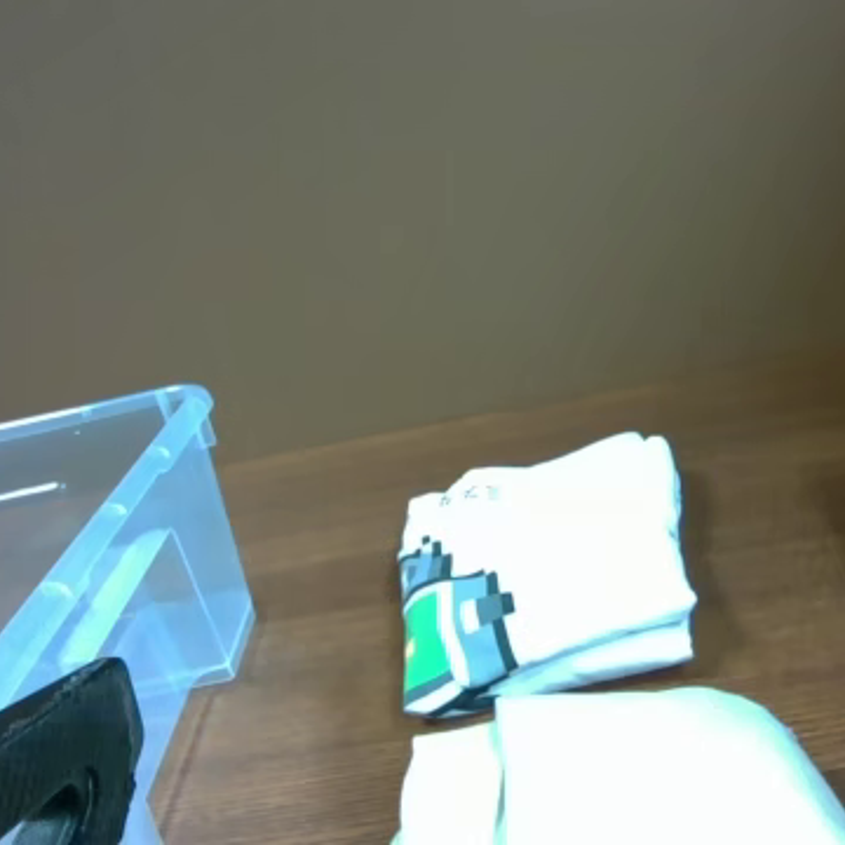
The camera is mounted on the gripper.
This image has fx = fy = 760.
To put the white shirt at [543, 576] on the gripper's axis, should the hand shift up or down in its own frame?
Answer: Down.
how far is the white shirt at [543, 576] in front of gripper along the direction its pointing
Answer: 9.2 inches.
